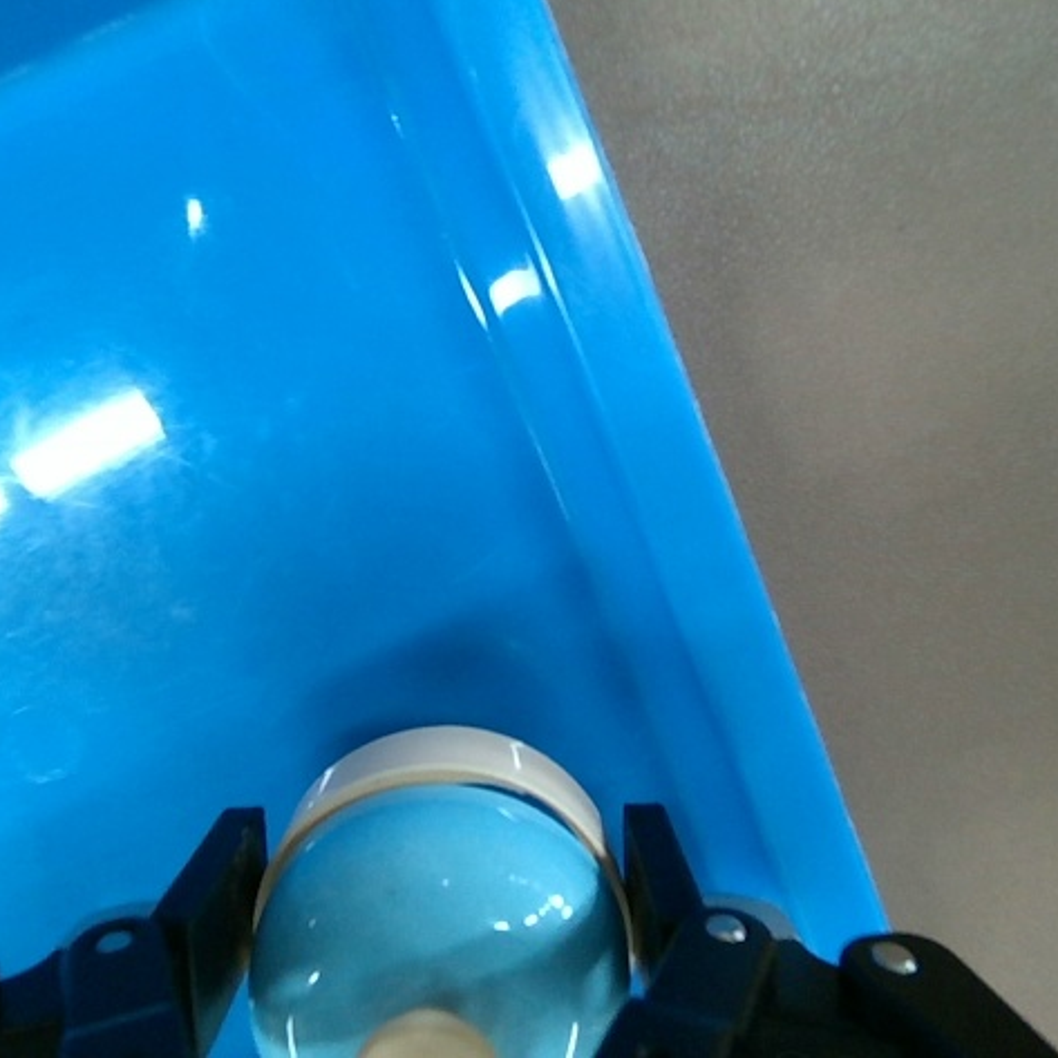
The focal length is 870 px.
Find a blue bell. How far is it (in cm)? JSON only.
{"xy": [446, 893], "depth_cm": 11.6}
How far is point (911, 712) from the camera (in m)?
0.169
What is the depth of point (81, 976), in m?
0.104
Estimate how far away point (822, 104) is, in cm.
14.5
